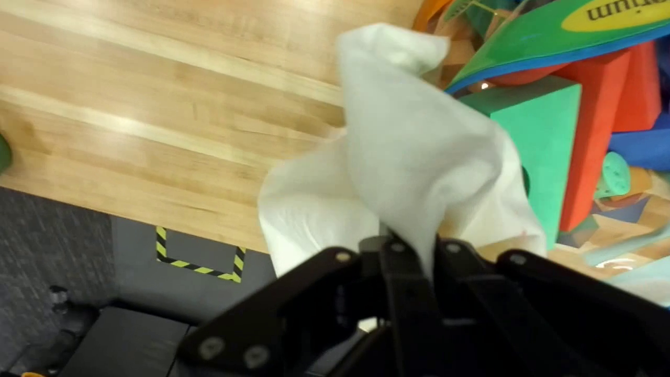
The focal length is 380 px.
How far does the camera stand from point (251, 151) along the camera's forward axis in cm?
56.1

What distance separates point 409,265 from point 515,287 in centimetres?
2.9

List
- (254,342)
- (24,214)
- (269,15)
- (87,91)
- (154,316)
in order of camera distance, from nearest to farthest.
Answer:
(254,342), (269,15), (87,91), (24,214), (154,316)

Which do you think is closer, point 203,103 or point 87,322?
point 203,103

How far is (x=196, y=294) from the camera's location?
2296 mm

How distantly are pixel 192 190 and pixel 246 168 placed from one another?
104mm

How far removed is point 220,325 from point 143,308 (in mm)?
2697

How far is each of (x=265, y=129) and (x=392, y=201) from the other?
41.0cm

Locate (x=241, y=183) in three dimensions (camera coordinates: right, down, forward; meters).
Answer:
(-0.145, -0.009, 0.595)

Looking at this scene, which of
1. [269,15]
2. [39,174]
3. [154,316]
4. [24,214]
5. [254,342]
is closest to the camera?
[254,342]

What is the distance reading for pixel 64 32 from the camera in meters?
0.49

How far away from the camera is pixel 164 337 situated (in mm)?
2300

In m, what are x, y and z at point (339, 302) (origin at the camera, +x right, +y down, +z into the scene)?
(0.001, 0.035, 0.119)

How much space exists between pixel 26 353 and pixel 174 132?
10.400 ft

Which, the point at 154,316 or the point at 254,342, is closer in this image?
the point at 254,342

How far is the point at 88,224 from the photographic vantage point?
6.702 ft

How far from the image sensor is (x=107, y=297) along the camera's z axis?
2373 mm

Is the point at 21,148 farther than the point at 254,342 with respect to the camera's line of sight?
Yes

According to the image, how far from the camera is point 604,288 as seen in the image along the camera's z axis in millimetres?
106

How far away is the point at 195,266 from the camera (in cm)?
217.1

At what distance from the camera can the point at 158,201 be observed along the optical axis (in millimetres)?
631

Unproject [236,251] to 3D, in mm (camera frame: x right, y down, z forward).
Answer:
(-534, 339, 2080)

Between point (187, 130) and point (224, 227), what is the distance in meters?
0.18
